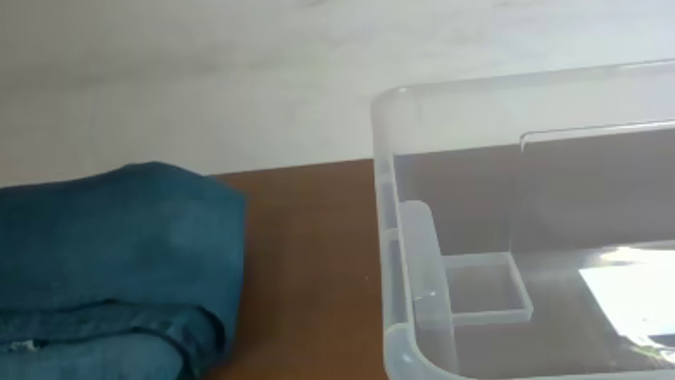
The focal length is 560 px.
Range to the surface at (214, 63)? 23.2 inches
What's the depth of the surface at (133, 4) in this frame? 22.3 inches
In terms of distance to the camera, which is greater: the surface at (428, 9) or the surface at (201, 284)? the surface at (428, 9)
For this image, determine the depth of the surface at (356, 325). 14.7 inches
